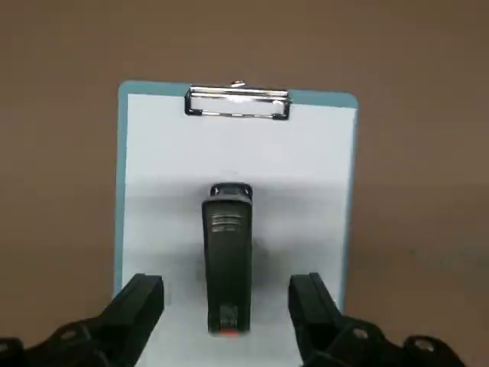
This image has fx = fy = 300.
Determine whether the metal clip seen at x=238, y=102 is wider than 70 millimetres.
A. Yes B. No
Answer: B
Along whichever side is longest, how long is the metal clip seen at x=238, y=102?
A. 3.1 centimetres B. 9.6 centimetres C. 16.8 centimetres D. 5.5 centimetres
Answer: B
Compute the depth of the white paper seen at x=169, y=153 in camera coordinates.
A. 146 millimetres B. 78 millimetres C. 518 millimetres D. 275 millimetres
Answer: D
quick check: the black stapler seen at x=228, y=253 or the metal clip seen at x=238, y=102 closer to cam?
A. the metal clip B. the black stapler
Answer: B
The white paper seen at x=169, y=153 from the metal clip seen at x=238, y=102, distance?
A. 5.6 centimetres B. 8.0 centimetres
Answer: B
